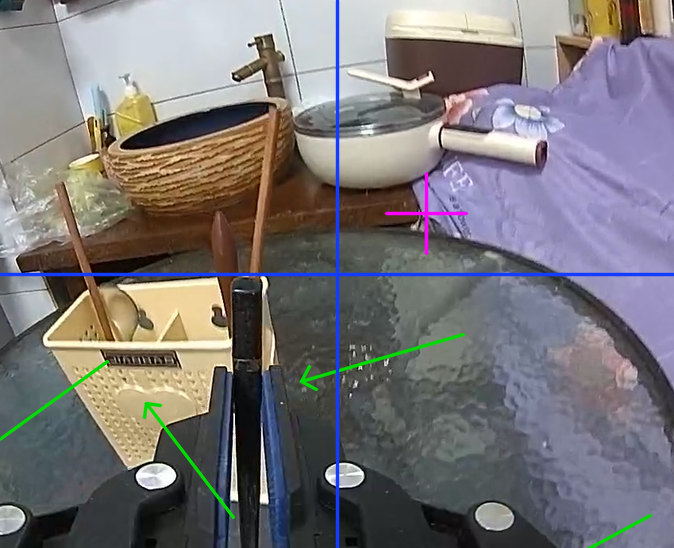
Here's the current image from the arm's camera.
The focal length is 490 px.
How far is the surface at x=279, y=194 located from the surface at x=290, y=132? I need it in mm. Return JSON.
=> {"answer_mm": 128}
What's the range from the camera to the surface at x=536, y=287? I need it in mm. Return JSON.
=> {"answer_mm": 528}
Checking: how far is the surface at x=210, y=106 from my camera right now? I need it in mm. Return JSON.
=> {"answer_mm": 1162}
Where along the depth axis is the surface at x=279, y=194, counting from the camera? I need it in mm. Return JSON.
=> {"answer_mm": 903}
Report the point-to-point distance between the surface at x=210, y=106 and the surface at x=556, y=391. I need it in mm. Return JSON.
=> {"answer_mm": 1065}
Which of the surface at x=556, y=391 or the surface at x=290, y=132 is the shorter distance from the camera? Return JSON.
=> {"answer": "surface at x=556, y=391"}
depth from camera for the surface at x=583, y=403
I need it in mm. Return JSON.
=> {"answer_mm": 369}
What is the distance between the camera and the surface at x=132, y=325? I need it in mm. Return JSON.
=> {"answer_mm": 337}
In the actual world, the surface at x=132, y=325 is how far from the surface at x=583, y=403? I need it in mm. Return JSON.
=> {"answer_mm": 372}
